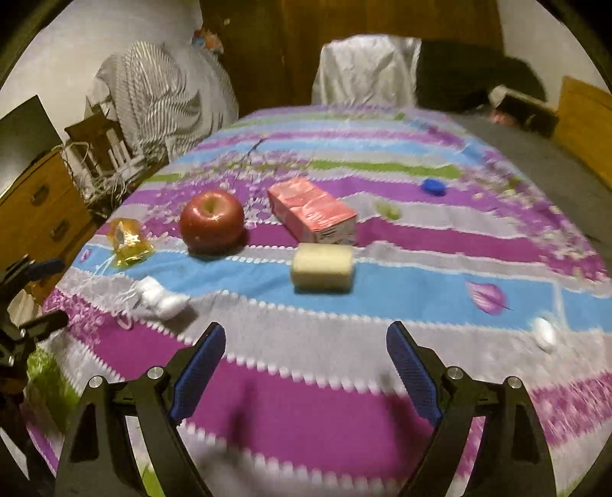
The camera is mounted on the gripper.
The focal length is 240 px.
Give the 3D distance separating the pink carton at (314, 212) and the crinkled yellow wrapper at (128, 241).
[A] 1.06 m
[B] 0.66 m
[C] 0.41 m
[D] 0.25 m
=> [D]
Check if the spot at pixel (276, 406) is closer to camera than the small blue cap at (433, 186).
[A] No
[B] Yes
=> [B]
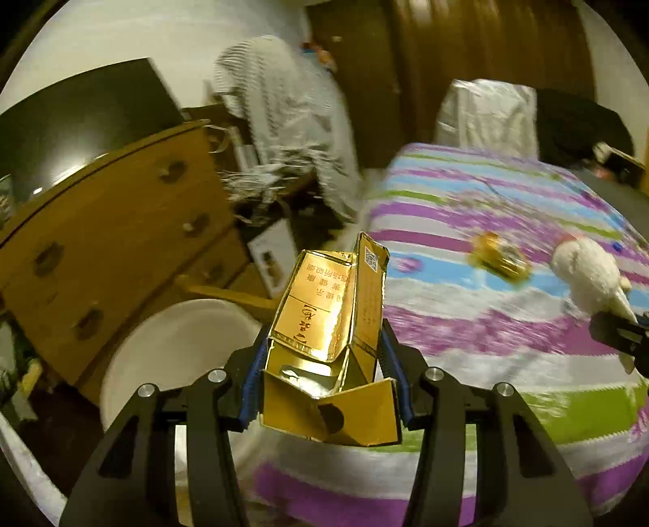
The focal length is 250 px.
Give the 3D distance separating the white bin at (170, 352) and the torn gold carton at (330, 328).
[A] 0.75 m
[B] 0.16 m
[C] 1.63 m
[D] 0.35 m
=> [D]
Check if the spot at pixel (355, 450) is closer to camera than the yellow wrapper at (501, 257).
[A] No
[B] Yes
=> [B]
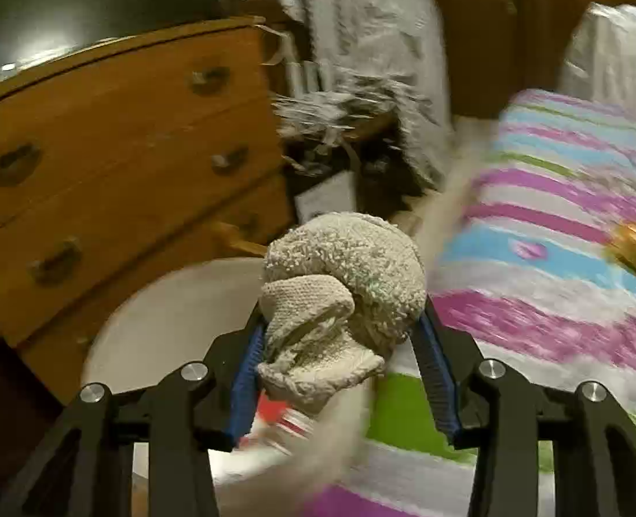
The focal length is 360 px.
Give the 3D distance separating the white bucket at (156, 327) and the balled-up grey sock at (341, 298).
[A] 1.10 m
[B] 0.33 m
[C] 0.60 m
[D] 2.03 m
=> [B]
Check if the balled-up grey sock at (341, 298) is closer to camera than the white bucket at (156, 327).
[A] No
[B] Yes
=> [B]
